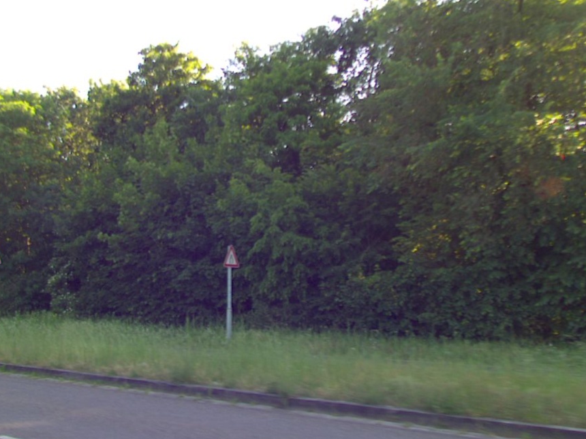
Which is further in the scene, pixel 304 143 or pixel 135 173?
pixel 304 143

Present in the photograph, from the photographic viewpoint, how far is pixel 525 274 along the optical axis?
2532cm

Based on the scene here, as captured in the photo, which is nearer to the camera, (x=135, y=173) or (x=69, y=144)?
(x=135, y=173)

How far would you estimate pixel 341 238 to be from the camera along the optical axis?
89.6 feet

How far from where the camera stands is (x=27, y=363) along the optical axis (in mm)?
12043

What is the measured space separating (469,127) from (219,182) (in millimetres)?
11736

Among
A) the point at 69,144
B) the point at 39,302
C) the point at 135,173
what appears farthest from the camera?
the point at 69,144

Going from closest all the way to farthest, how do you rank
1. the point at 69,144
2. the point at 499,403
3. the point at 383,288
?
the point at 499,403
the point at 383,288
the point at 69,144

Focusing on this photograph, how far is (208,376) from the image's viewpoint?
9.89m

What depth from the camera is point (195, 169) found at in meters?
30.5

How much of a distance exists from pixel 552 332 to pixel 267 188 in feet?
38.3

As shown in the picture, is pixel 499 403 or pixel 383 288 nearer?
pixel 499 403

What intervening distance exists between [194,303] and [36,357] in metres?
16.8

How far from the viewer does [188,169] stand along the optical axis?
1225 inches

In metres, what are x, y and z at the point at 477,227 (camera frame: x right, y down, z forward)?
(5.64, 0.30, 22.66)

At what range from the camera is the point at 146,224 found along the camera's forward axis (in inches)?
1180

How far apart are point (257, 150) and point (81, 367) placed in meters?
21.0

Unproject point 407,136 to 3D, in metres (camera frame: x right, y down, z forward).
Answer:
(4.56, -3.27, 29.58)

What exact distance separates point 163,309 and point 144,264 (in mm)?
2316

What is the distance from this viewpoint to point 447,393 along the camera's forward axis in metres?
8.08

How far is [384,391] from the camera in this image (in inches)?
340

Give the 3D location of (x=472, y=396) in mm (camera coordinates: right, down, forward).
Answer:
(2067, 2033, 8302)

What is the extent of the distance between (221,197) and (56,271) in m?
14.4
